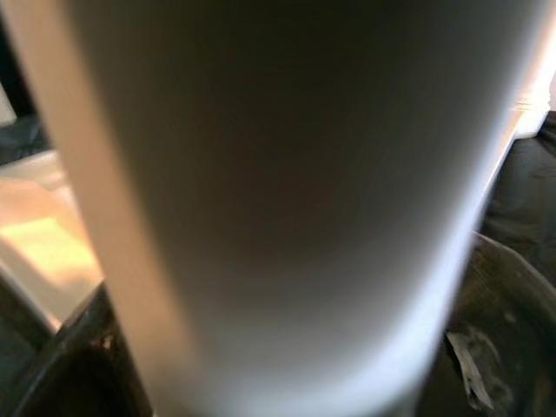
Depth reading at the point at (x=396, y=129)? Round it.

4 cm

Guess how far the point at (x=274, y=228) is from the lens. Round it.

4 cm

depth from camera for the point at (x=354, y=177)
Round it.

4 cm

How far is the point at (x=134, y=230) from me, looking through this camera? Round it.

5 cm

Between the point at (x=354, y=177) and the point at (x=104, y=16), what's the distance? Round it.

3 cm

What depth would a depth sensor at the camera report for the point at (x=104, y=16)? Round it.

4 cm

